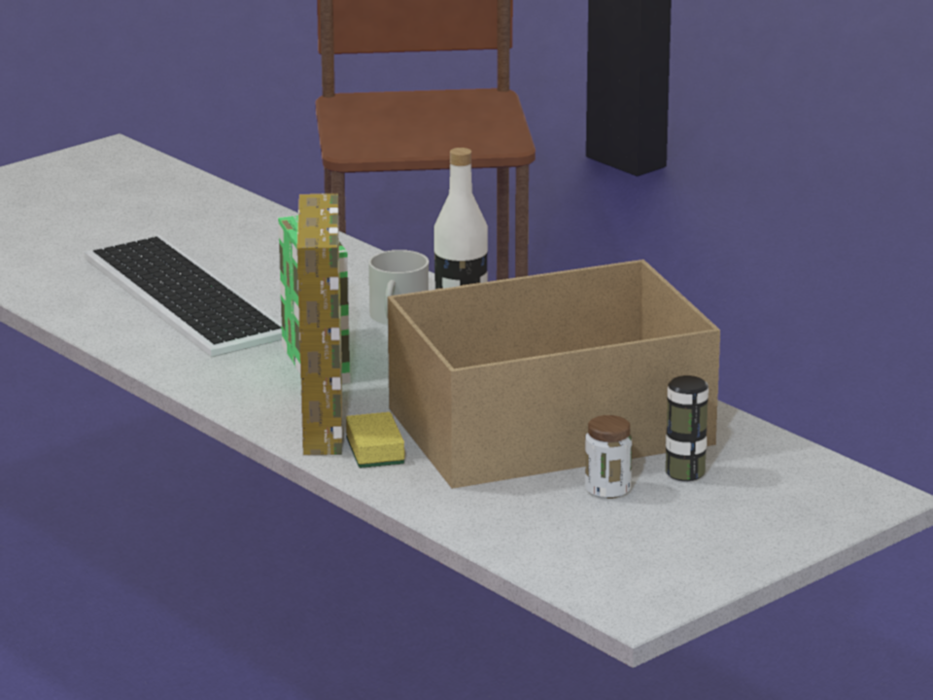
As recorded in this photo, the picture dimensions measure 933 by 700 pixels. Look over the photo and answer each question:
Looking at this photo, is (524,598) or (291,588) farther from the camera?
(291,588)

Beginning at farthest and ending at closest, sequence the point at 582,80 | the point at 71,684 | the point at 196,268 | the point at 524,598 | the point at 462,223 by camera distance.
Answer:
the point at 582,80 > the point at 71,684 > the point at 196,268 > the point at 462,223 > the point at 524,598

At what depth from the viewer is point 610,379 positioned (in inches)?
150.70

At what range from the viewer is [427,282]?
14.096ft

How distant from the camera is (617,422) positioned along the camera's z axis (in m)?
3.768

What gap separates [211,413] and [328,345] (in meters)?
0.270

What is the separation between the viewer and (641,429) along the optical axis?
3.875m

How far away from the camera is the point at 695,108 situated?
756.1cm

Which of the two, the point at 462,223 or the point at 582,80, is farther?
the point at 582,80

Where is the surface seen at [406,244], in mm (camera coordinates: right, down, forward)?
(-138, -244, 6714)

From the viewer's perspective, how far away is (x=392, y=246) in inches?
263.91

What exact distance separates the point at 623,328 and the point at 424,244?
8.651 feet

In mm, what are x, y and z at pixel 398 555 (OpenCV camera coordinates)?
(-124, 378, 5341)

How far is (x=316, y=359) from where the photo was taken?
3.840 metres

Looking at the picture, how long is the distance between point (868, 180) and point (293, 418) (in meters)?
3.353

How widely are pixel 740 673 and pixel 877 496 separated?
1.224m

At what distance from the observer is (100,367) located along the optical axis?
165.03 inches
